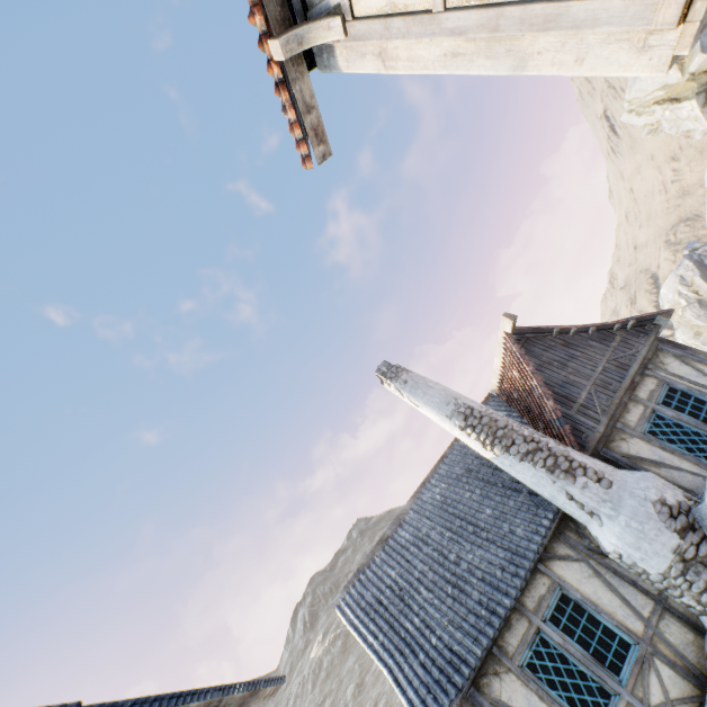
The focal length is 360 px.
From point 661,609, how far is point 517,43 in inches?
347

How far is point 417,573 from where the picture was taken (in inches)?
326

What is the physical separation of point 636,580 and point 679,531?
1.62 meters

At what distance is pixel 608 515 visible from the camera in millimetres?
6398

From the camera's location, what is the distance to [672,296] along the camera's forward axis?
105 feet

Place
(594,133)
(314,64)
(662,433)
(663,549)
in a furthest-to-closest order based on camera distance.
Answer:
1. (594,133)
2. (662,433)
3. (663,549)
4. (314,64)

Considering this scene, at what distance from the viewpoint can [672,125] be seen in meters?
28.3

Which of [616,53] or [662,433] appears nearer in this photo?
[616,53]

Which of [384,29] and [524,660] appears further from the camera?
[524,660]

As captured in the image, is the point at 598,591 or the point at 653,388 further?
the point at 653,388

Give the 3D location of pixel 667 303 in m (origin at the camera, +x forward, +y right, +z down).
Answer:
(32.91, 28.72, -4.53)

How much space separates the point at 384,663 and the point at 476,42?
950cm

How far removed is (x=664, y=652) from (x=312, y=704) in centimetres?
7434

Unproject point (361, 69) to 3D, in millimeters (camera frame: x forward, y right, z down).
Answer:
(3387, 84, -2658)

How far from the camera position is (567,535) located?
7.32m

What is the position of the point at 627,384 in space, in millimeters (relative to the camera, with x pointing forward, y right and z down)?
(8183, 6249, 716)

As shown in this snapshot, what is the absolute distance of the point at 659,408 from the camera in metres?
7.89

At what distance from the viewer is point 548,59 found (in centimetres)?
242

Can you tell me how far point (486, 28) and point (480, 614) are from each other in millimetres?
8309

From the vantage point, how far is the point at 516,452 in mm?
7423

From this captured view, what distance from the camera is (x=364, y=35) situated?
3.05 metres

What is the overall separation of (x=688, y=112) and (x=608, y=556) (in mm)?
34996

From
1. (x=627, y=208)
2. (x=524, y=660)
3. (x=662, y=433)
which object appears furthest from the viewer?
(x=627, y=208)
